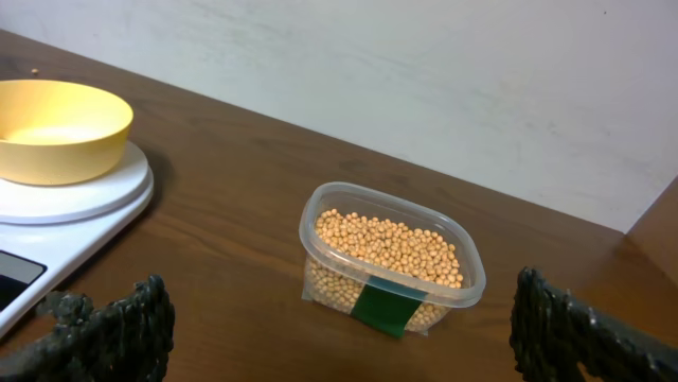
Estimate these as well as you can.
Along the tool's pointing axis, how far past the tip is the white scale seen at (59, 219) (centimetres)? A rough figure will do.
Around 16 cm forward.
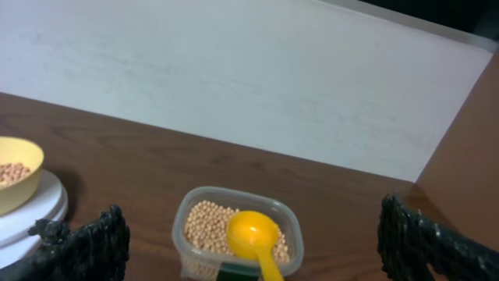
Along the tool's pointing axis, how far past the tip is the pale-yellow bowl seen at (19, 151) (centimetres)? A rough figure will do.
Around 22 cm forward.
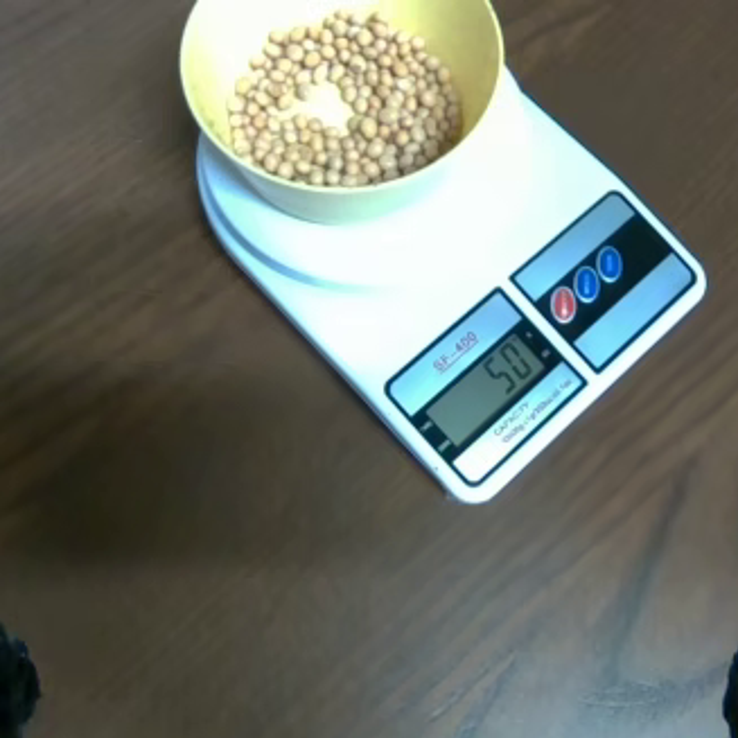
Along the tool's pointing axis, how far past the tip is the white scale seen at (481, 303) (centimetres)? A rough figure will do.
Around 22 cm forward.
